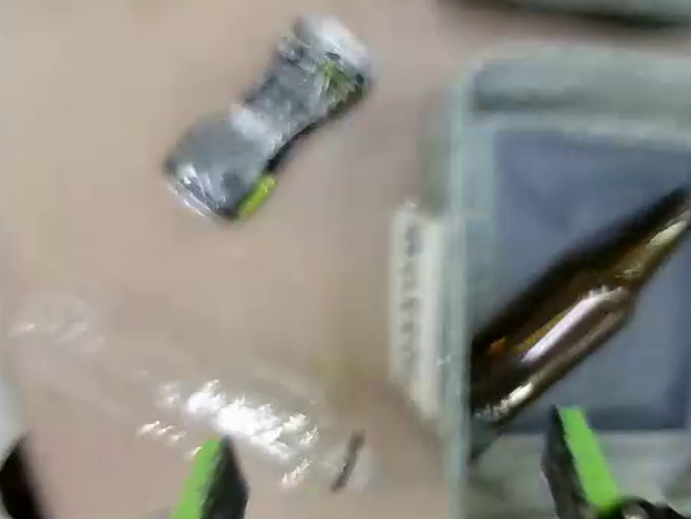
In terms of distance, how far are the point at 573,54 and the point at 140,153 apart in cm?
27.5

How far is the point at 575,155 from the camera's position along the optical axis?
0.33 meters

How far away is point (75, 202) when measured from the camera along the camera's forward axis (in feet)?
1.20

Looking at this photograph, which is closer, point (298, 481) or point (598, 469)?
point (598, 469)

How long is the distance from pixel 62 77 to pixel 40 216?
0.338ft

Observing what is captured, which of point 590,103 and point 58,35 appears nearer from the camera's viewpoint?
point 590,103

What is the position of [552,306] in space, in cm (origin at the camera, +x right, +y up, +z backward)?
(11.6, -2.6, -29.6)

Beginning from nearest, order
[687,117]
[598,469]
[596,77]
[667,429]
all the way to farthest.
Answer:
[598,469] < [596,77] < [687,117] < [667,429]

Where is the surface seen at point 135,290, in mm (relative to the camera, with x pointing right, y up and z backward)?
(-147, -20, -371)

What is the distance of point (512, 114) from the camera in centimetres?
32.4

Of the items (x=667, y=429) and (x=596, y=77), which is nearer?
(x=596, y=77)

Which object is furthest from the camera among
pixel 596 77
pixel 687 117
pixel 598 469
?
pixel 687 117

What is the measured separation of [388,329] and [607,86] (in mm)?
202

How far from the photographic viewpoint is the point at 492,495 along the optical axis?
334 millimetres

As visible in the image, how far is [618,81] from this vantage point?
10.52 inches

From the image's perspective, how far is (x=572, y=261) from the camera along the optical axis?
322 millimetres

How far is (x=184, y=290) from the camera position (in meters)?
0.37

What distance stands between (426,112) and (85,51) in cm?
24.3

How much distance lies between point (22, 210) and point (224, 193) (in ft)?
0.61

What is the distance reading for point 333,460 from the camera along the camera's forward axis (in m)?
0.38

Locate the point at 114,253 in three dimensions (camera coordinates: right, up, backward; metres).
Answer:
(-0.162, 0.006, -0.368)

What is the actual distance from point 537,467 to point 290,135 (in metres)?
0.27

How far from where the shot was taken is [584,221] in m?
0.33
